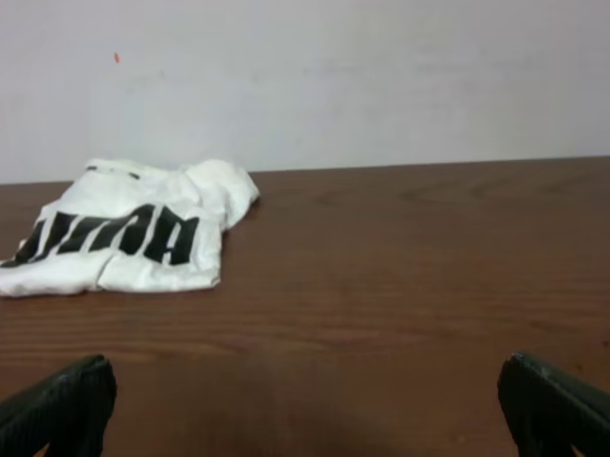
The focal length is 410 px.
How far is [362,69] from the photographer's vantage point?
54.9cm

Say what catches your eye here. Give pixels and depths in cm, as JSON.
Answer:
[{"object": "plain pale wall", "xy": [408, 76], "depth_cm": 55.6}, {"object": "white t-shirt", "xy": [116, 241], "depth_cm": 39.8}]

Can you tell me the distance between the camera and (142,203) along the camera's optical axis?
485 millimetres

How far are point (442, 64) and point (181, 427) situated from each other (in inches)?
20.58

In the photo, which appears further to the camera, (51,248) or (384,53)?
(384,53)

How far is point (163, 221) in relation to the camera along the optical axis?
0.446 metres

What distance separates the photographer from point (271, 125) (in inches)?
22.99

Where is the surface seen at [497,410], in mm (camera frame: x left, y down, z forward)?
(-127, 120, 269)

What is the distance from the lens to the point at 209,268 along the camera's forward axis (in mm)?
396

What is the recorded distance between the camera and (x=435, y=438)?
0.255m

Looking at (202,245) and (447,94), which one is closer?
(202,245)

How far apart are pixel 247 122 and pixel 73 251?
293mm

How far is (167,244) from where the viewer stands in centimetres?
42.7

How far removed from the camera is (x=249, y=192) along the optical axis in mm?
516

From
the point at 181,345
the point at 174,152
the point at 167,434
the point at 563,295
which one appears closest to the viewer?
the point at 167,434

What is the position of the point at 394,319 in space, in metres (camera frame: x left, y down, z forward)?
(-0.075, 0.076, 0.345)

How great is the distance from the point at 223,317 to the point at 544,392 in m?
0.300

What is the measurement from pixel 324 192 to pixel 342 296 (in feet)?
0.693
